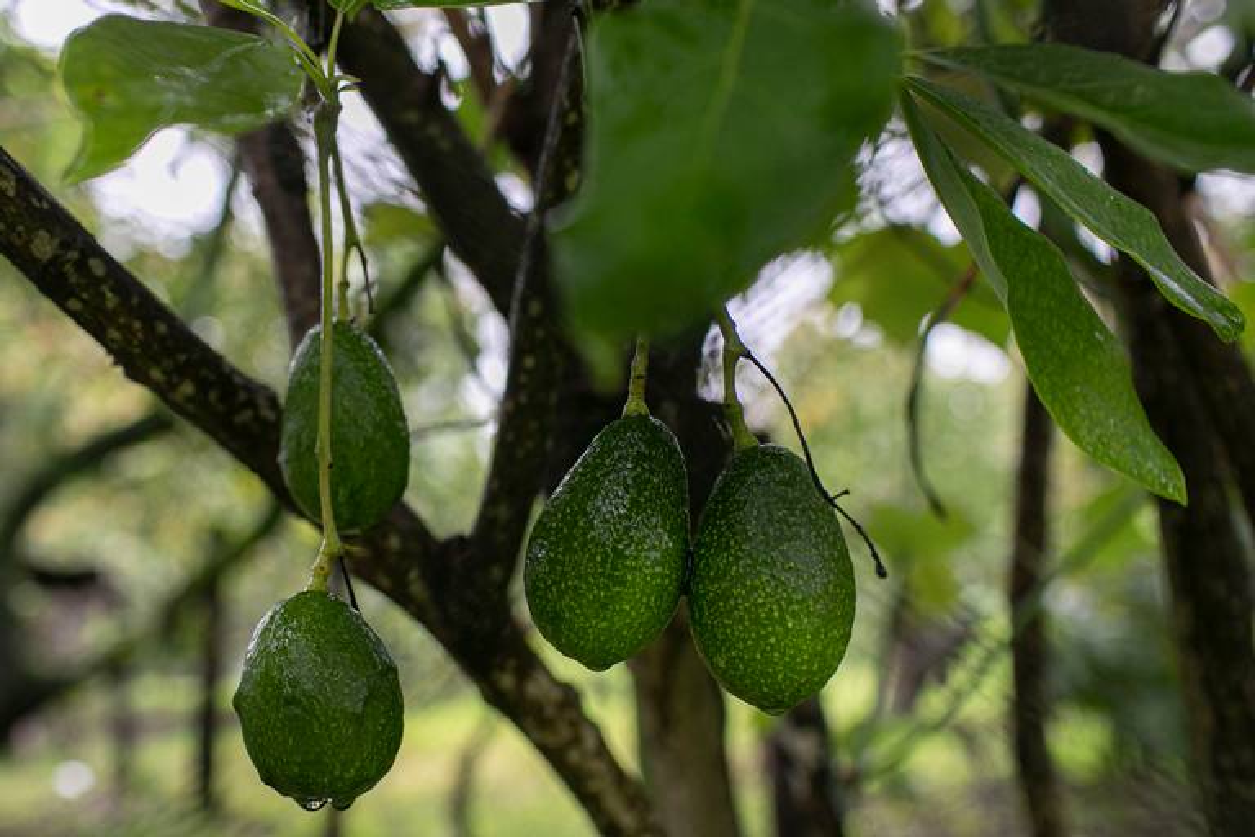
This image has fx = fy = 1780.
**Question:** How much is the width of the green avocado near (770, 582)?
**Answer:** 6 centimetres

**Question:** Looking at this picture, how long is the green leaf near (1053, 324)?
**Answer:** 18 centimetres

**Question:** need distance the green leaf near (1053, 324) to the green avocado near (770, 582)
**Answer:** 14 centimetres

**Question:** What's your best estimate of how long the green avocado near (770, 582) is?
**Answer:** 10 centimetres

